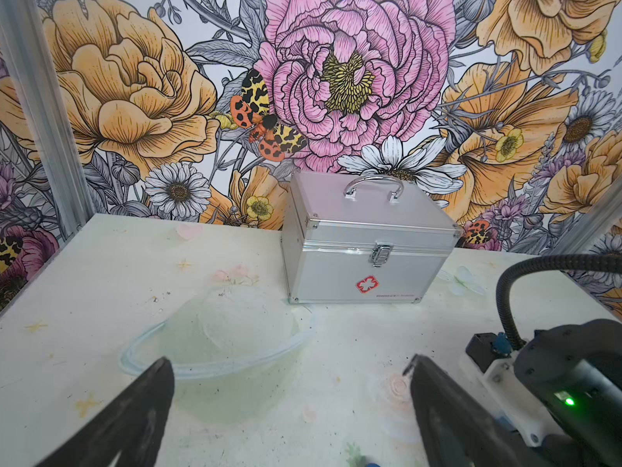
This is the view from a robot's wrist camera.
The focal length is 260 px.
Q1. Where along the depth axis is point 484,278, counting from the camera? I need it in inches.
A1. 24.5 inches.

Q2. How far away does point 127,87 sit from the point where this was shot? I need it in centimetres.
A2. 41.3 centimetres.

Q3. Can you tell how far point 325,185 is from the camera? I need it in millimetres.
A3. 442 millimetres.

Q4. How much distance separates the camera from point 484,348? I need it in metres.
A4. 0.299 metres.

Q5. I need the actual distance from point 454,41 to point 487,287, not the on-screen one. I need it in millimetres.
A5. 457 millimetres.

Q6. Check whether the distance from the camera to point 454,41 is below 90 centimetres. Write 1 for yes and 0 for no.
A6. 1

